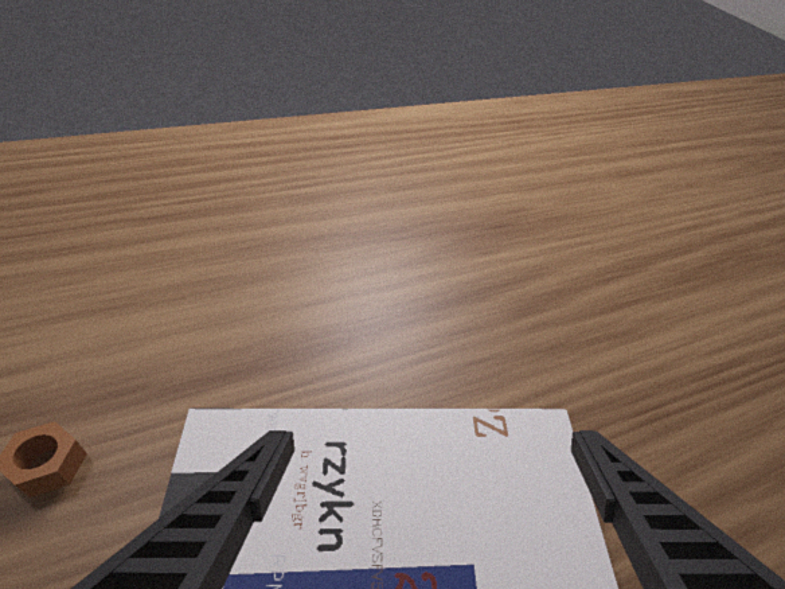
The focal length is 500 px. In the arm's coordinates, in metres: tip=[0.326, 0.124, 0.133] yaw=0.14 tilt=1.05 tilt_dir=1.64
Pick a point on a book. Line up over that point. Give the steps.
Book: at (410, 531)
Spot straight below the gripper: (399, 572)
Gap right in the picture ≈ 0.003 m
Gap up in the picture ≈ 0.016 m
Picture right, in the arm's axes = (cos(yaw), sin(yaw)) = (cos(0.14), sin(0.14)) = (0.990, 0.140)
Picture up, in the arm's axes = (-sin(yaw), cos(yaw)) = (-0.140, 0.990)
Move = gap right * picture right + gap up * picture up = 0.003 * (0.990, 0.140) + 0.016 * (-0.140, 0.990) = (0.001, 0.016) m
New position = tip + move = (0.326, 0.124) + (0.001, 0.016) = (0.327, 0.140) m
Distance to move = sqrt(0.001^2 + 0.016^2) = 0.016 m
Already lined up (within 0.02 m)? 0.016 < 0.02, so yes
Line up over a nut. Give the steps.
Nut: at (34, 448)
Spot straight below the gripper: (399, 572)
Gap right in the picture ≈ -0.163 m
Gap up in the picture ≈ 0.052 m
Picture right, in the arm's axes = (cos(yaw), sin(yaw)) = (cos(0.14), sin(0.14)) = (0.990, 0.140)
Picture up, in the arm's axes = (-sin(yaw), cos(yaw)) = (-0.140, 0.990)
Move = gap right * picture right + gap up * picture up = -0.163 * (0.990, 0.140) + 0.052 * (-0.140, 0.990) = (-0.169, 0.029) m
New position = tip + move = (0.326, 0.124) + (-0.169, 0.029) = (0.157, 0.153) m
Distance to move = sqrt((-0.169)^2 + 0.029^2) = 0.171 m
Already lined up (within 0.02 m)? 0.171 >= 0.02, so no
